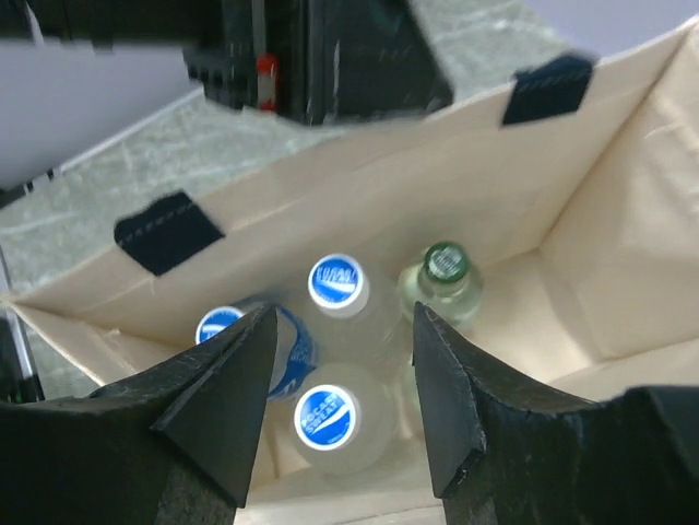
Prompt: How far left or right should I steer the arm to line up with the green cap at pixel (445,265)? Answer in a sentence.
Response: The off-center distance of the green cap at pixel (445,265) from the gripper centerline is 5.7 centimeters to the right.

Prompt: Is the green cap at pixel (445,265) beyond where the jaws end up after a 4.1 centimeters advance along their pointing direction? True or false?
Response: true

